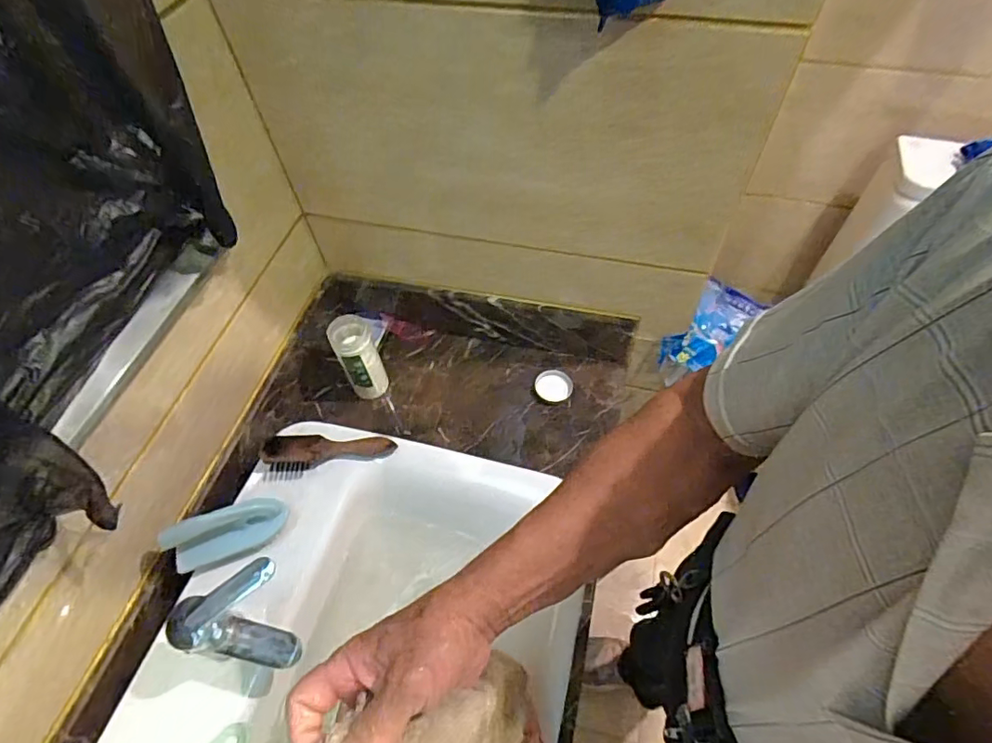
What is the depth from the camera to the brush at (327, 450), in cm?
67.4
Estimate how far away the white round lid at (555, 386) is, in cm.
84.3
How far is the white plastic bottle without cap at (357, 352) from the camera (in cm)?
82.6
